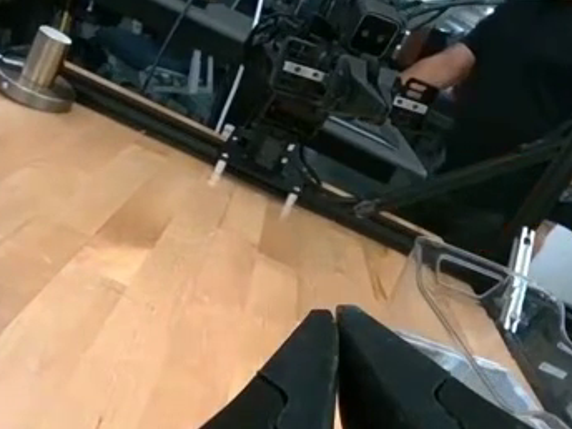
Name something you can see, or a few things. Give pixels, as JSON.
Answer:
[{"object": "black shirt", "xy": [549, 45]}]

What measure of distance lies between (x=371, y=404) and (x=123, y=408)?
0.269 meters

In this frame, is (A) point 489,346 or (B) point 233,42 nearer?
(A) point 489,346

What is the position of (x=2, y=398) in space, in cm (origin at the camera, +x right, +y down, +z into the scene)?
(-14.9, 9.7, 27.3)

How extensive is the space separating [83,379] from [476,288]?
646 millimetres

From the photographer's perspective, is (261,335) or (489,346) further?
(489,346)

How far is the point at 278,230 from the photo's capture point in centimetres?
66.2

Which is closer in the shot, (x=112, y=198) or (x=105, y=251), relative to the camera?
(x=105, y=251)

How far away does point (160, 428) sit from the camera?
305mm

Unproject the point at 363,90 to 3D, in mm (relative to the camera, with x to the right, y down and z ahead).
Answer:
(77, -124, 550)

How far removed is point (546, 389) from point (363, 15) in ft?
1.510

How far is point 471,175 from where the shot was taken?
761 millimetres

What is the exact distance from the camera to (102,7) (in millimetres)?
1090

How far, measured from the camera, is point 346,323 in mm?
94

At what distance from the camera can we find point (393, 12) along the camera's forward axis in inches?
22.96

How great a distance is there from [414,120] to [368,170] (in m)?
0.495

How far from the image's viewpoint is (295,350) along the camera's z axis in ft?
0.268

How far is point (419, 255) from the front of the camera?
0.802 metres
